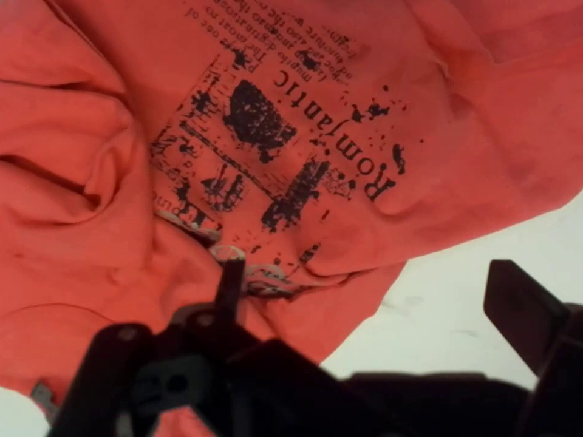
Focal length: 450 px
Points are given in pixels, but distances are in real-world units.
* **d(pixel (528,93), pixel (248,207)):** 19.4 centimeters.
* **pixel (565,209) z-depth:** 32.1 centimeters.
* **range to pixel (235,251):** 28.5 centimeters.
* **pixel (509,193) z-depth:** 30.0 centimeters.
* **pixel (271,346) camera range:** 9.7 centimeters.
* **pixel (285,331) to pixel (271,346) straight line:** 24.0 centimeters.
